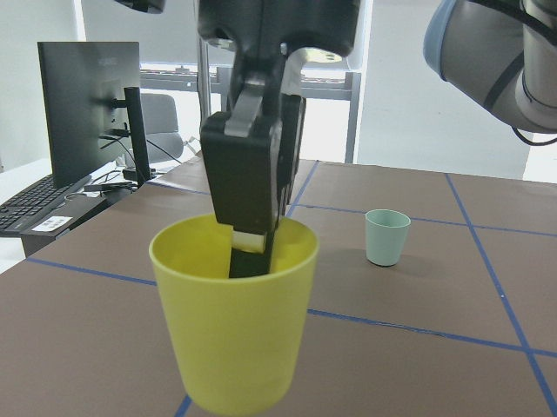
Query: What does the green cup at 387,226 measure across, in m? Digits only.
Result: 0.068
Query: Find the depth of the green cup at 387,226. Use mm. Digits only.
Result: 691
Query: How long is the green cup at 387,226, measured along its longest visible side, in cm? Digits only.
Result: 10.5
